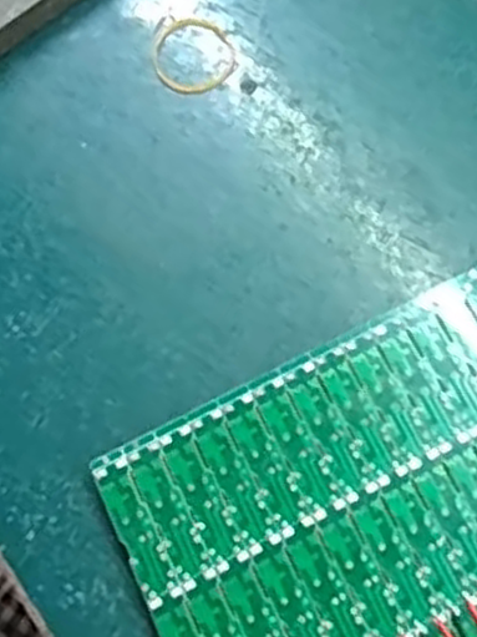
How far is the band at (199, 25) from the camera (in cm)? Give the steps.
Opposite edges: (152, 56), (237, 56)
True size ≈ 3.2 cm
Size in pixels = 237 - 152 = 85 px
Focal length ≈ 880 px
Distance from the camera = focal length * true size / size in pixels = 880 * 3.2 / 85 = 33.1 cm
